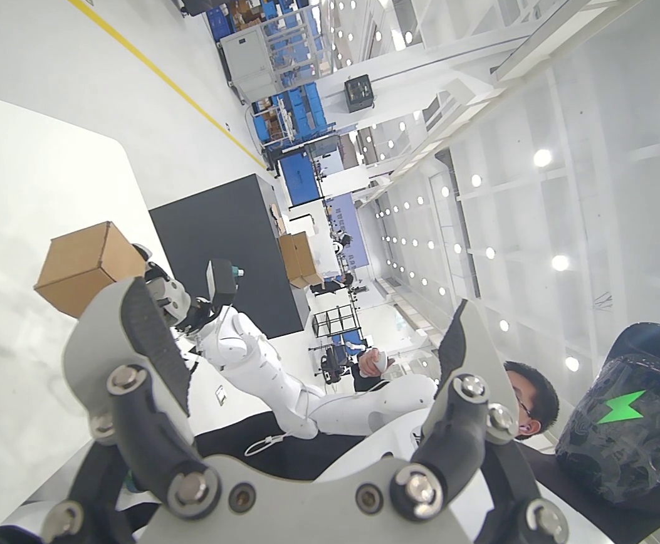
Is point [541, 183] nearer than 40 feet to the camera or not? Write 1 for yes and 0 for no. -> 1
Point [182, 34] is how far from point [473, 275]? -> Around 22.3 feet.
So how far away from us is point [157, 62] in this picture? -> Point [157, 62] sits about 8.8 feet away.
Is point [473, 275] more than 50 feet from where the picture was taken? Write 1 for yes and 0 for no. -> 0
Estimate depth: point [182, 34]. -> Close to 11.8 feet.
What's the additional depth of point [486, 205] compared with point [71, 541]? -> Around 19.8 feet, I think.
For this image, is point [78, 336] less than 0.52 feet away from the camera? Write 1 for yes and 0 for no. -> 1
